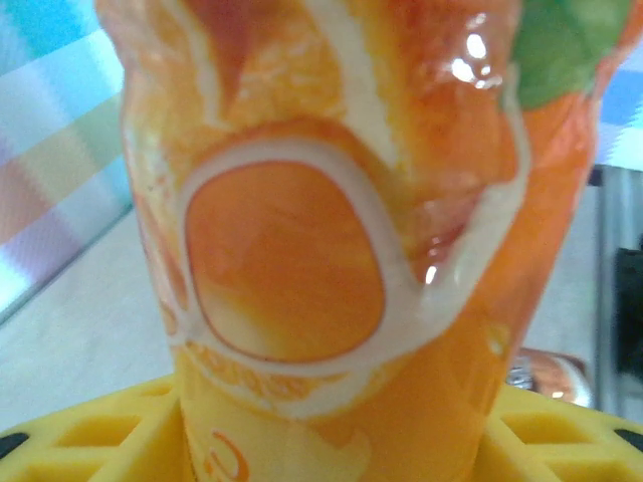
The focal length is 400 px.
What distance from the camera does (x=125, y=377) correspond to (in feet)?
1.552

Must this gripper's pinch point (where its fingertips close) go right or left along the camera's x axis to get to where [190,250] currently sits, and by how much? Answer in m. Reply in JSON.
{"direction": "left", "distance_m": 0.018}

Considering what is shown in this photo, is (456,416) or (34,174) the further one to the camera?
(34,174)

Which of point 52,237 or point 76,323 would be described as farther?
point 52,237

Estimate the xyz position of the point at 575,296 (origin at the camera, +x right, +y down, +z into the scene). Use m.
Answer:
(0.347, 0.073, 0.523)

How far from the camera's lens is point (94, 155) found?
1.995ft

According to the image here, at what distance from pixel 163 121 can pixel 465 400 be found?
0.191 feet

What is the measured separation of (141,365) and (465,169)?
1.701 ft

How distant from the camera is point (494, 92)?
5.0cm

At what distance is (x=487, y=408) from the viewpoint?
2.52 inches

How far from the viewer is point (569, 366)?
394mm

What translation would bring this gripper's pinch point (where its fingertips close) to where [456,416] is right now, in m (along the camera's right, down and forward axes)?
(0.020, -0.010, -0.035)

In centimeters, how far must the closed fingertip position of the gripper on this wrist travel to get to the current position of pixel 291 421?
4.0

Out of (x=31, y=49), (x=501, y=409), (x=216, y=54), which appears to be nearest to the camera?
(x=216, y=54)

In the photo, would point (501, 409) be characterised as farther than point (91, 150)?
No

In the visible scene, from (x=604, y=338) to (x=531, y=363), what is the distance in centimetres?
15.3

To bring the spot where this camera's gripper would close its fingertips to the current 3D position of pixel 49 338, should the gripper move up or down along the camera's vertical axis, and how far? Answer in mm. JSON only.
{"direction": "down", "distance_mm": 92}

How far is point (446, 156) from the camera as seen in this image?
0.159ft

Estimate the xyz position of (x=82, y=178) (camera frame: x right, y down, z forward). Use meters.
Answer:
(-0.358, -0.099, 0.602)

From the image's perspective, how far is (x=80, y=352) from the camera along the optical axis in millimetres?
498

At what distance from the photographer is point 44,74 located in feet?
1.664

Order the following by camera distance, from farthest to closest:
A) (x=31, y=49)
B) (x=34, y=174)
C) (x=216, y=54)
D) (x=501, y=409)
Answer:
(x=34, y=174) > (x=31, y=49) > (x=501, y=409) > (x=216, y=54)

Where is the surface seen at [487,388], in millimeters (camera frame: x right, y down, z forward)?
(27, 23, 61)

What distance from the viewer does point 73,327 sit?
0.522 m

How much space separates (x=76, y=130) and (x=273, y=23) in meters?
0.640

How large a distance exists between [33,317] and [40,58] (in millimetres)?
342

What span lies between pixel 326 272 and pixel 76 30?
0.646 meters
